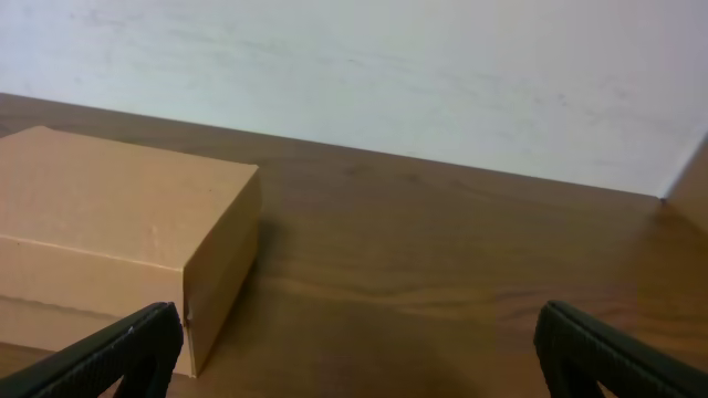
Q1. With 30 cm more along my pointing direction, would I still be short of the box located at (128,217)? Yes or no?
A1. No

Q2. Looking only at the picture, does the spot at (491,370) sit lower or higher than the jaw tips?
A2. Lower

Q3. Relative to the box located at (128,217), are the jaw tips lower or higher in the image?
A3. Lower

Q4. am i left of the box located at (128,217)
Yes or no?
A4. No

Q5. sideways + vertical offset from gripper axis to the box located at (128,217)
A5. Left by 13.6 cm; down by 3.0 cm

